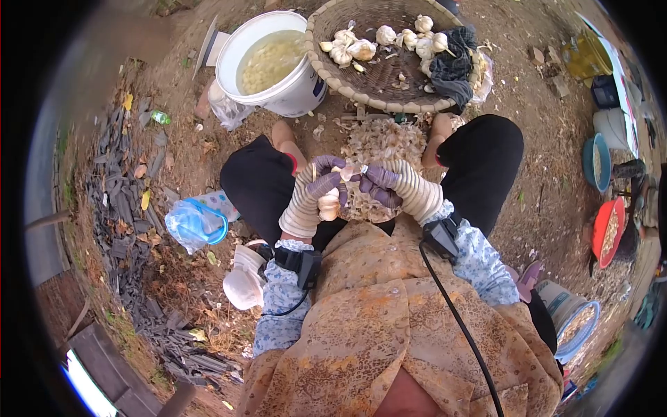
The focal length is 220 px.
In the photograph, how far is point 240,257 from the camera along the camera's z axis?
2.764 feet

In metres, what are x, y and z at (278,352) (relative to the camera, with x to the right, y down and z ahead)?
(-0.105, 0.204, 0.249)

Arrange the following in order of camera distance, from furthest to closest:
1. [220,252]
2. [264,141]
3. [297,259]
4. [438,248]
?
[220,252]
[264,141]
[297,259]
[438,248]

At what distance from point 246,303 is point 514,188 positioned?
4.692ft

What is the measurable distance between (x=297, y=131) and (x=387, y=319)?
818mm

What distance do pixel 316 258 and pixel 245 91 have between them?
64.3cm

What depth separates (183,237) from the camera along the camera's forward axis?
1.953 ft

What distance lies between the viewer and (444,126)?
76.0 cm

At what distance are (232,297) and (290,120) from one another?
80.1 cm

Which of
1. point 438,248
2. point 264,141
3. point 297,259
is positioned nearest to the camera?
point 438,248

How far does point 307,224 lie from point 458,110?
1.564ft

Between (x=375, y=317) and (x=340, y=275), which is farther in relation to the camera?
(x=340, y=275)

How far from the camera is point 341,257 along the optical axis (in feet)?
1.205

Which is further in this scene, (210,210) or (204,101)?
(204,101)

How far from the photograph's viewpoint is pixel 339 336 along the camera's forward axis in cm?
22.8

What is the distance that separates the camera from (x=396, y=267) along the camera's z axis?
0.997 feet

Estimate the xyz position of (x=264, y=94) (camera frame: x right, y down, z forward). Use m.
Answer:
(-0.226, -0.312, 0.472)

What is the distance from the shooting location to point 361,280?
31.6cm

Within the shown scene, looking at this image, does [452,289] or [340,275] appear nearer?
[452,289]

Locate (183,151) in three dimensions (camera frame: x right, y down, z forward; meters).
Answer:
(-0.954, -0.349, 0.913)

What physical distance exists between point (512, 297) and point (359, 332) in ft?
0.856

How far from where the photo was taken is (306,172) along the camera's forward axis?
1.149 ft

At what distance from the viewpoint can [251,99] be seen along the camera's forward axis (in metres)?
0.487
